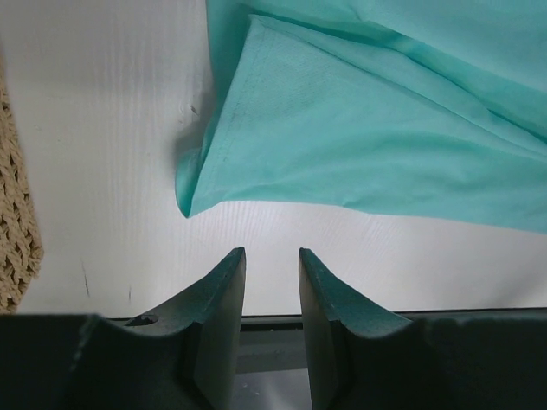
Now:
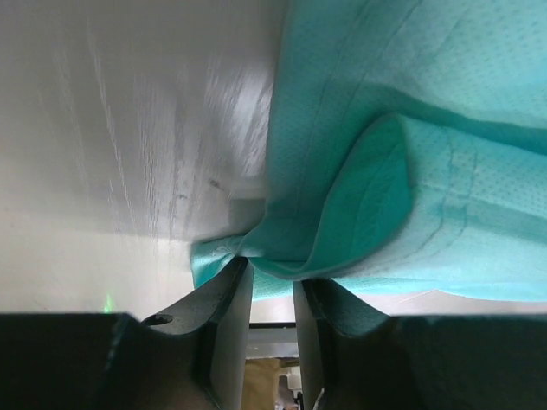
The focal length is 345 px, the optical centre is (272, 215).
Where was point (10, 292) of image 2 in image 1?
[67, 245]
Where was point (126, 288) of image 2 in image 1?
[142, 235]
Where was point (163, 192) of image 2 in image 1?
[166, 112]
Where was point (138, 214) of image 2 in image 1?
[155, 133]
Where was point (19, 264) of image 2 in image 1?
[85, 196]
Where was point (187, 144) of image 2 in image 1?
[176, 78]
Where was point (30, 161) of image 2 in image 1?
[117, 93]
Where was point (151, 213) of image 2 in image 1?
[161, 131]
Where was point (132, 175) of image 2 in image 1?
[154, 100]
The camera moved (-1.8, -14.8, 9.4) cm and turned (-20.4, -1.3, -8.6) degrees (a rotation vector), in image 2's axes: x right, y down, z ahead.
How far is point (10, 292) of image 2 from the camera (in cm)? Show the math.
Same point in image 1: (67, 245)
Lens distortion: small
With the camera's turn undone = (67, 245) rotated by (20.4, 1.3, 8.6) degrees = (75, 88)
Parallax in y = 88 - 292 = -204 px
Pixels from centre = 88 - 215 = -127 px
Depth = (focal length × move down - pixels from centre × move ahead) / parallax = (345 × (-14.8) - (-127) × 9.4) / (-204) = (-5106 - (-1193.8)) / (-204) = -3912.2 / (-204) = 19.2 cm
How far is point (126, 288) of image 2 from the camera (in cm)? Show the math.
Same point in image 1: (142, 235)
Lens distortion: small
With the camera's turn undone = (142, 235) rotated by (20.4, 1.3, 8.6) degrees = (152, 89)
Parallax in y = 89 - 288 = -199 px
Pixels from centre = 89 - 215 = -126 px
Depth = (focal length × move down - pixels from centre × move ahead) / parallax = (345 × (-14.8) - (-126) × 9.4) / (-199) = (-5106 - (-1184.4)) / (-199) = -3921.6 / (-199) = 19.7 cm
